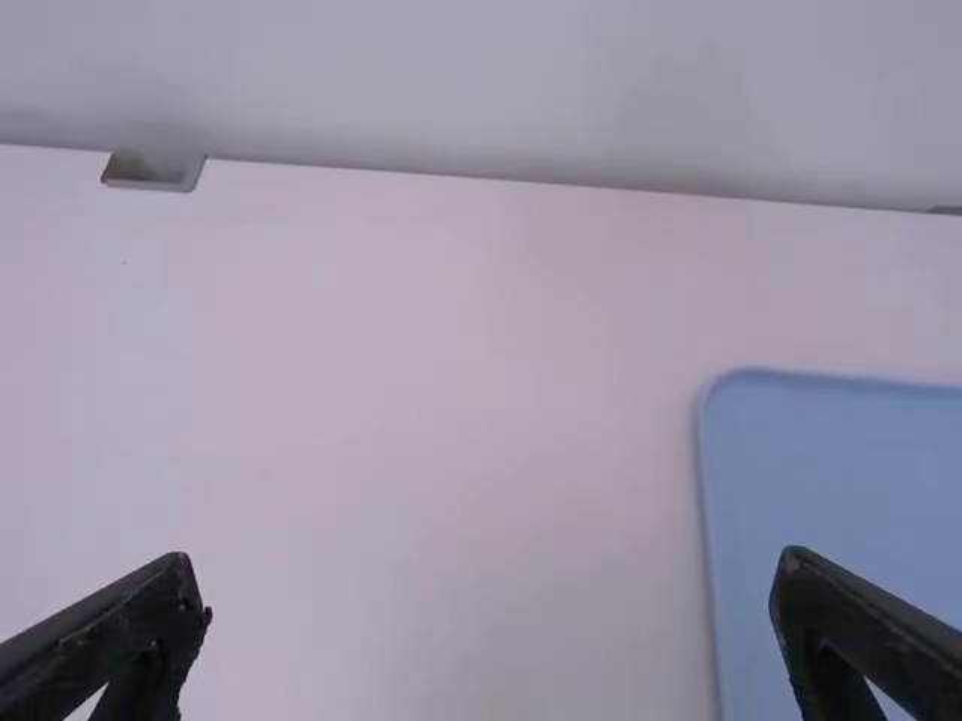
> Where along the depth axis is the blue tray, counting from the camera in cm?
32.4
